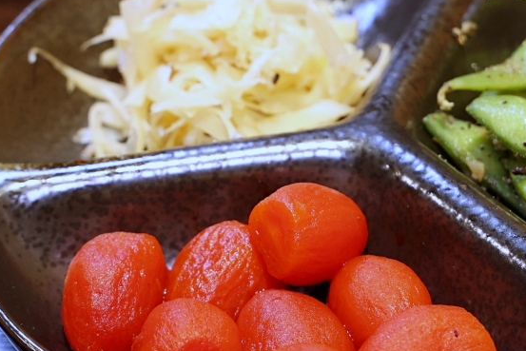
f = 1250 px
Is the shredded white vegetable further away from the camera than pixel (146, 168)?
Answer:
Yes
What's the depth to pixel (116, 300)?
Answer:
261 mm
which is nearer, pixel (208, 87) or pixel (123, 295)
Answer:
Pixel (123, 295)
